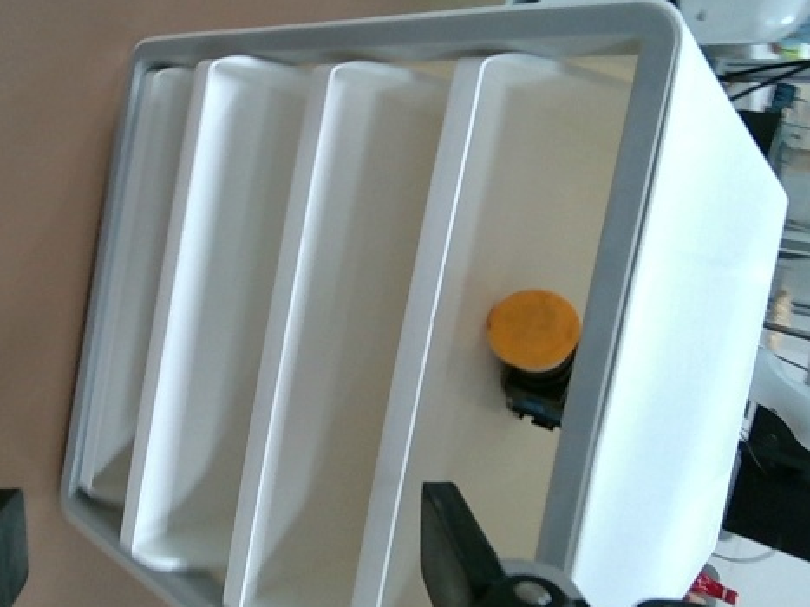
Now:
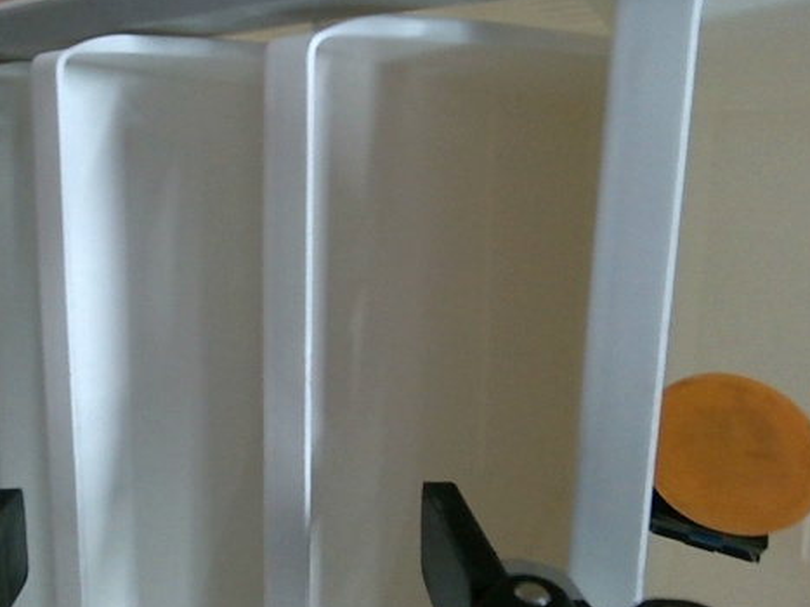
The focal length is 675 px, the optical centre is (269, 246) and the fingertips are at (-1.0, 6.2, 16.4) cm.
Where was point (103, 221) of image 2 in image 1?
[215, 157]
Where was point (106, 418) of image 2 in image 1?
[192, 290]
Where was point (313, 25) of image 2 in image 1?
[336, 62]
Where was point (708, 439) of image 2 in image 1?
[521, 320]
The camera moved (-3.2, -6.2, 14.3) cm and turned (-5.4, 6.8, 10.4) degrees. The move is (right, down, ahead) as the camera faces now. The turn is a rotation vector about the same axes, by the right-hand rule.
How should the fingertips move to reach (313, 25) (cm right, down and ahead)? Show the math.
Same point in image 1: (336, 62)
Lens distortion: small
With the camera's turn undone = (336, 62) rotated by (5.4, -6.8, -10.4) degrees = (216, -10)
Parallax in x = 216 - 313 = -97 px
Pixels from centre = 216 - 269 = -53 px
Depth = (focal length * move right - pixels from centre * move ahead) / parallax = (675 * (-3.2) - (-53) * 14.3) / (-97) = (-2160 - (-757.9)) / (-97) = -1402.1 / (-97) = 14.5 cm
Right of the camera = (x - centre x) * depth / focal length = (313 - 269) * 14.5 / 675 = 0.9 cm
Down from the camera = (y - centre y) * depth / focal length = (25 - 246) * 14.5 / 675 = -4.7 cm
From the fingertips = (right, down, depth) - fingertips = (0.9, -4.7, 14.5) - (-1.0, 6.2, 16.4) = (1.9, -10.9, -1.9) cm
If I closed now, would that point be between the fingertips? no
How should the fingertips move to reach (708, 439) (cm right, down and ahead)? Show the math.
Same point in image 1: (521, 320)
Lens distortion: small
With the camera's turn undone = (521, 320) rotated by (5.4, -6.8, -10.4) degrees = (436, 217)
Parallax in x = 436 - 708 = -272 px
Pixels from centre = 436 - 269 = 167 px
Depth = (focal length * move right - pixels from centre * move ahead) / parallax = (675 * (-3.2) - 167 * 14.3) / (-272) = (-2160 - 2388.1) / (-272) = -4548.1 / (-272) = 16.7 cm
Right of the camera = (x - centre x) * depth / focal length = (708 - 269) * 16.7 / 675 = 10.9 cm
Down from the camera = (y - centre y) * depth / focal length = (439 - 246) * 16.7 / 675 = 4.8 cm
From the fingertips = (right, down, depth) - fingertips = (10.9, 4.8, 16.7) - (-1.0, 6.2, 16.4) = (11.9, -1.4, 0.3) cm
If I closed now, would that point be between the fingertips? no
